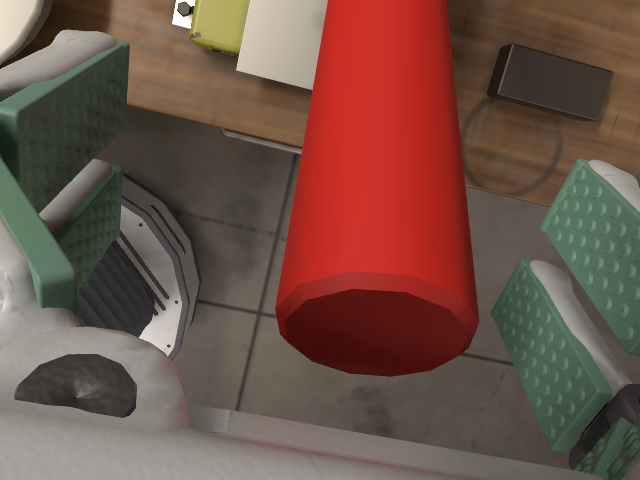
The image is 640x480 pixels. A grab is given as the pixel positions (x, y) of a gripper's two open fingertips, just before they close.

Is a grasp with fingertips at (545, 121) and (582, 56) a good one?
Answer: Yes

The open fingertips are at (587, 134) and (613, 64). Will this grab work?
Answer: No

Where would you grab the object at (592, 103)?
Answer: [[533, 120], [556, 48]]

